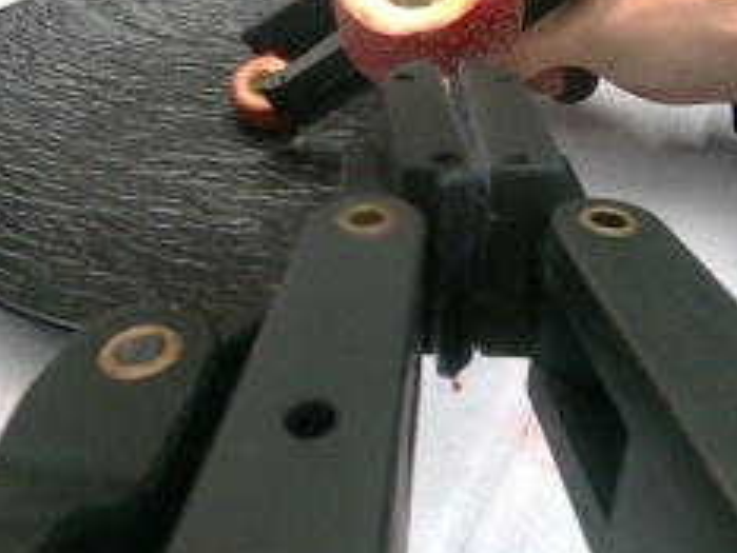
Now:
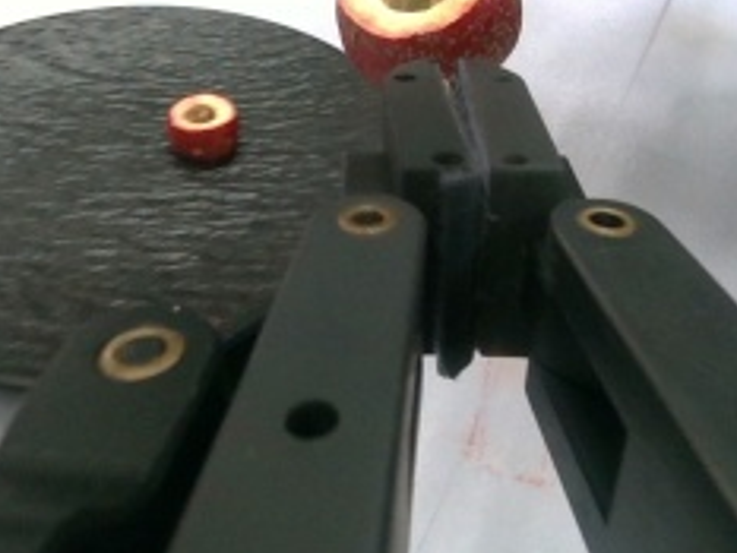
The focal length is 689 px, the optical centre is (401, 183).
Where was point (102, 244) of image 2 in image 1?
[167, 203]
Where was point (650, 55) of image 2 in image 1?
hidden
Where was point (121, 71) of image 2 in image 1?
[192, 34]
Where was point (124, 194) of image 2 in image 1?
[190, 155]
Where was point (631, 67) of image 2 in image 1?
hidden
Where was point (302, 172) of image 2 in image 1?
[365, 148]
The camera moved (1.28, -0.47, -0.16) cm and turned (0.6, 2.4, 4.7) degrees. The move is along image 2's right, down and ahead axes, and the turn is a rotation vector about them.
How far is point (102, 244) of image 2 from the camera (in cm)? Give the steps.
Match in image 1: (167, 203)
Lens distortion: small
Without the rotation = (167, 203) rotated by (-0.6, -2.4, -4.7) degrees = (137, 231)
Shift in x = 137 - 102 = 35 px
Pixels from centre = 137 - 401 = -264 px
Depth = (focal length × move right - pixels from centre × move ahead) / shift = (689 × 1.28 - (-264) × (-0.16)) / 35 = (881.92 - 42.24) / 35 = 839.68 / 35 = 24.0 cm
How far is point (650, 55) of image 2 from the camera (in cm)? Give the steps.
Match in image 1: hidden, so can't triangulate
Depth by eye ≈ 41.2 cm
